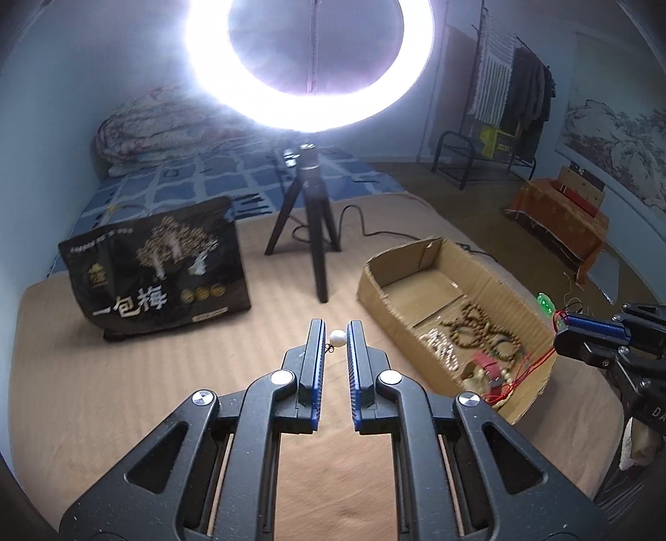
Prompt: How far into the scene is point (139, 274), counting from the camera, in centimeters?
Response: It's about 23.1cm away.

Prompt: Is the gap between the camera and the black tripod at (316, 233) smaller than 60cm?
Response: yes

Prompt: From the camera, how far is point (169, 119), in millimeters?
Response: I'd say 683mm.

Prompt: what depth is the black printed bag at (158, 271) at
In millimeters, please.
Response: Approximately 242mm.

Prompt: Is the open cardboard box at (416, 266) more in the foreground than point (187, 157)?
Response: yes

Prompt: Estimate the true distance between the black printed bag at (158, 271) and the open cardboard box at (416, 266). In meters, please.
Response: Approximately 0.361m.

